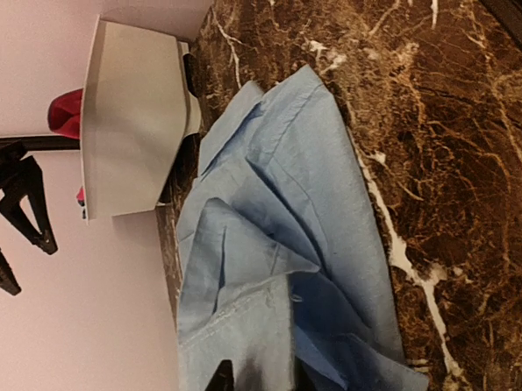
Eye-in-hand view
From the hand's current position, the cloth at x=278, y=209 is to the right.
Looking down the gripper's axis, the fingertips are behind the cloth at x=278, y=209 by 5.7 inches.
